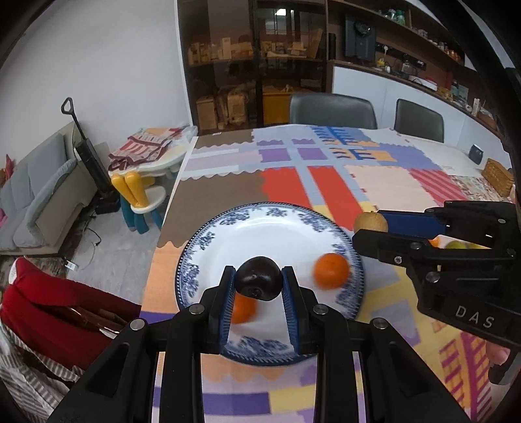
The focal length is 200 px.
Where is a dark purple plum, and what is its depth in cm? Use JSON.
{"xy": [259, 281], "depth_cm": 10.7}
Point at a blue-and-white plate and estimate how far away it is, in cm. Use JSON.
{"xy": [209, 240], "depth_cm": 25.6}
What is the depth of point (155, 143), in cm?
111.4
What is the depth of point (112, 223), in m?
1.375
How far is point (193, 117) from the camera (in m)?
1.074
